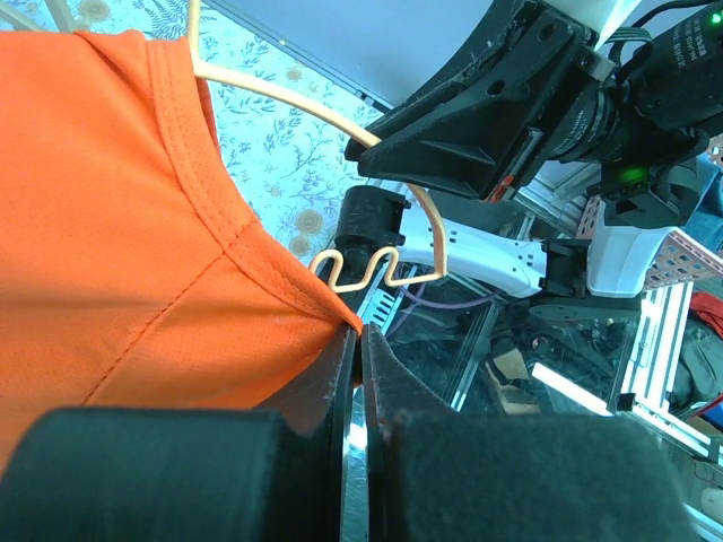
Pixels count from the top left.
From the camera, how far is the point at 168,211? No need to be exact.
approximately 0.13 meters
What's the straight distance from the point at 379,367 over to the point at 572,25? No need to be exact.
approximately 0.20 meters
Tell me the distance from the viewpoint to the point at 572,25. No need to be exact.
approximately 0.21 meters
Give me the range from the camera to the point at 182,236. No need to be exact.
approximately 0.13 meters
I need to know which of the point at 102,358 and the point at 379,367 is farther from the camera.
the point at 102,358
